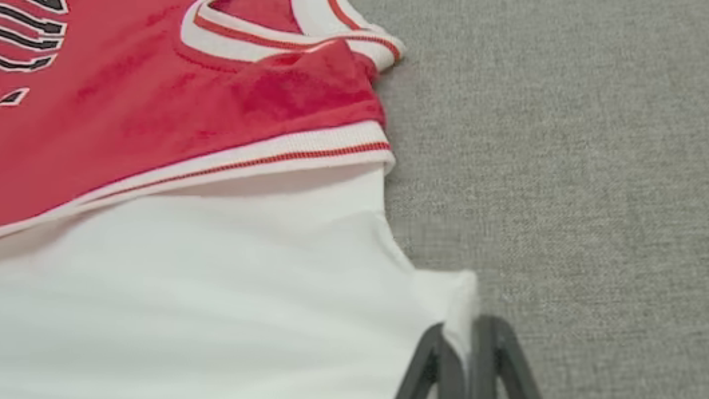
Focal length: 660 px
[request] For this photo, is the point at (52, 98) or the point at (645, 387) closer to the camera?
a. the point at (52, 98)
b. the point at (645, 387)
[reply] b
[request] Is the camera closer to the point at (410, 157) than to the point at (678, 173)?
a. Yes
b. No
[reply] b
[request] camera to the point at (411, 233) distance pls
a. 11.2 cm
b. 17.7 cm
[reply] b
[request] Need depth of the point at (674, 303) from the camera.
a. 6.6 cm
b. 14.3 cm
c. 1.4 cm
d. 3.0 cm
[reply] b
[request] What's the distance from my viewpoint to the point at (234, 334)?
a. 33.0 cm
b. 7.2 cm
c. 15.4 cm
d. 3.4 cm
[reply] c
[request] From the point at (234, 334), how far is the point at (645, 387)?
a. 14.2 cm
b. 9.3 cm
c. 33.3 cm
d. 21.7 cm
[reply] b
